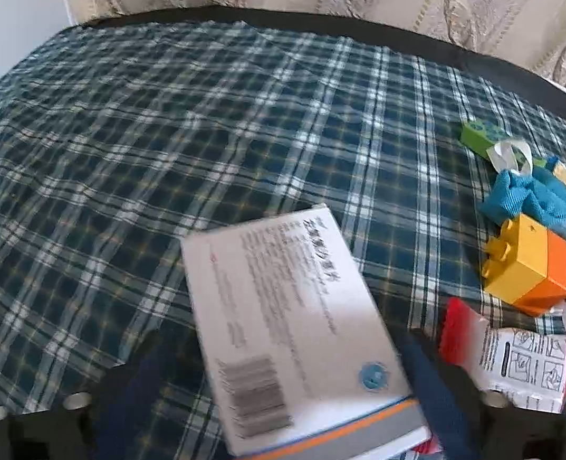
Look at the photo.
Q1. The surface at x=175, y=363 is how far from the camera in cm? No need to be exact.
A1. 12 cm.

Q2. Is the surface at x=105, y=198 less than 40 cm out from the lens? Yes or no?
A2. Yes.

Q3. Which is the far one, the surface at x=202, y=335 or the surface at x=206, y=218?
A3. The surface at x=206, y=218.

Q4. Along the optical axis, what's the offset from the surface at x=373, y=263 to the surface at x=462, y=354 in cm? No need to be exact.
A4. -4 cm.

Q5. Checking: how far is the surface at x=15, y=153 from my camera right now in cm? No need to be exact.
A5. 19 cm.

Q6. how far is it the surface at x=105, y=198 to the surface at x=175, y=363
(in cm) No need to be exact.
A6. 10 cm.

